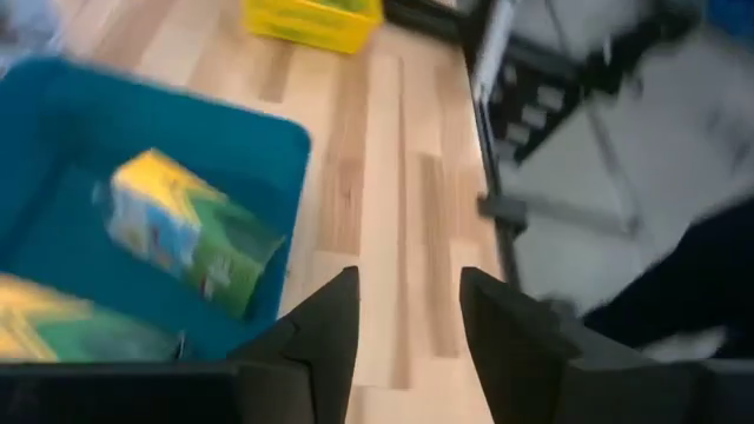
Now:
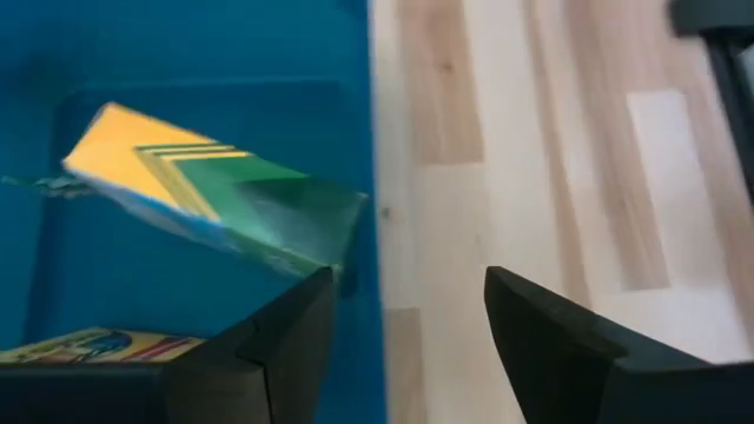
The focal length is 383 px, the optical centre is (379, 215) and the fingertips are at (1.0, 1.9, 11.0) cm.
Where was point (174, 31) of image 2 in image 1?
[179, 126]
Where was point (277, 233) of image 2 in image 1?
[234, 243]
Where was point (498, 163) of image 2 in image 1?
[367, 258]
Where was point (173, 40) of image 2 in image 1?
[176, 131]
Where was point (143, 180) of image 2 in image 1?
[164, 196]
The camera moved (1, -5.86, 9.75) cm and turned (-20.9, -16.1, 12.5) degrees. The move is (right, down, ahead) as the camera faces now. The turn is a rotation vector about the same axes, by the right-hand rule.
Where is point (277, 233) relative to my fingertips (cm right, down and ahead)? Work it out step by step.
Match in image 1: (234, 243)
Lens distortion: small
Without the rotation = (234, 243) rotated by (20.9, 16.1, -12.5) degrees = (340, 122)
Shift in y = 122 - 233 = -111 px
Pixels from centre = 122 - 215 = -93 px
Depth = (focal length * move down - pixels from centre * move ahead) / shift = (383 * (-5.86) - (-93) * 9.75) / (-111) = (-2244.38 - (-906.75)) / (-111) = -1337.63 / (-111) = 12.1 cm
Right of the camera = (x - centre x) * depth / focal length = (277 - 379) * 12.1 / 383 = -3.2 cm
Down from the camera = (y - centre y) * depth / focal length = (233 - 215) * 12.1 / 383 = 0.6 cm
Offset = (right, down, depth) - fingertips = (-3.2, 0.6, 12.1) - (1.0, 1.9, 11.0) = (-4.2, -1.3, 1.1) cm
Would closing now pinch that exact spot? maybe
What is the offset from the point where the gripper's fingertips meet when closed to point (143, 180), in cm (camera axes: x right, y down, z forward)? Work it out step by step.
Match in image 1: (164, 196)
Lens distortion: small
Without the rotation = (164, 196) rotated by (20.9, 16.1, -12.5) degrees = (266, 93)
Shift in x = 266 - 143 = 123 px
Pixels from centre = 266 - 379 = -113 px
Depth = (focal length * move right - pixels from centre * move ahead) / shift = (383 * 1 - (-113) * 9.75) / 123 = (383 - (-1101.75)) / 123 = 1484.75 / 123 = 12.1 cm
Right of the camera = (x - centre x) * depth / focal length = (143 - 379) * 12.1 / 383 = -7.5 cm
Down from the camera = (y - centre y) * depth / focal length = (180 - 215) * 12.1 / 383 = -1.1 cm
Offset = (right, down, depth) - fingertips = (-7.5, -1.1, 12.1) - (1.0, 1.9, 11.0) = (-8.5, -3.0, 1.1) cm
Would closing now pinch that exact spot? no
